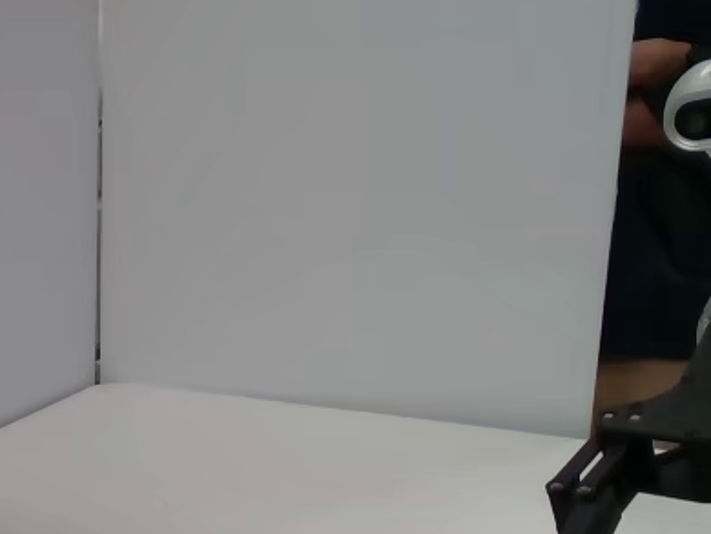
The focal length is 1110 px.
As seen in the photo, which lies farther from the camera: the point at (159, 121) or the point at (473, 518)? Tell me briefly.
Looks like the point at (159, 121).
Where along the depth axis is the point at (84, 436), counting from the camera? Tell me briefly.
Depth: 78.0 cm.
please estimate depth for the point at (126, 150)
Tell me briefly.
Looks like 88.9 cm.
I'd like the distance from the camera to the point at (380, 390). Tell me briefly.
I'd say 86.1 cm.
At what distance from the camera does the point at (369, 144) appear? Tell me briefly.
Around 83.5 cm.
